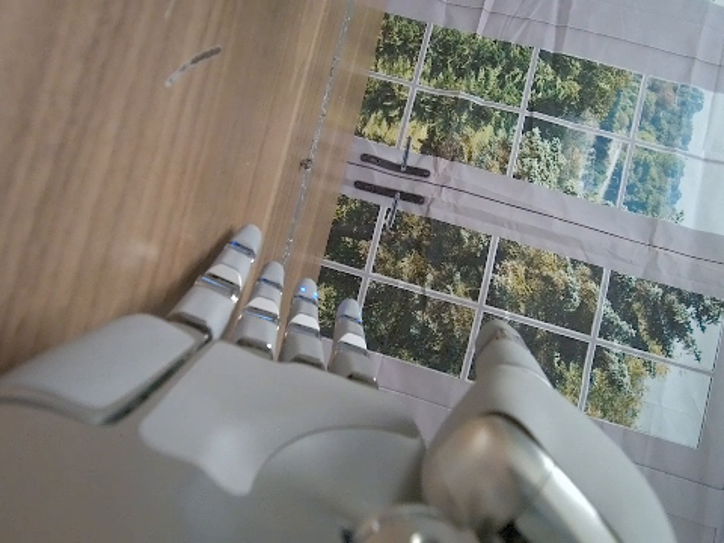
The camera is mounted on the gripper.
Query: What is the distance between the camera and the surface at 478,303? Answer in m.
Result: ~0.569 m
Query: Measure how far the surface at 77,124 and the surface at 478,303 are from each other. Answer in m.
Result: ~0.561 m
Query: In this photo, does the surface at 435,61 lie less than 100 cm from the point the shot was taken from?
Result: yes
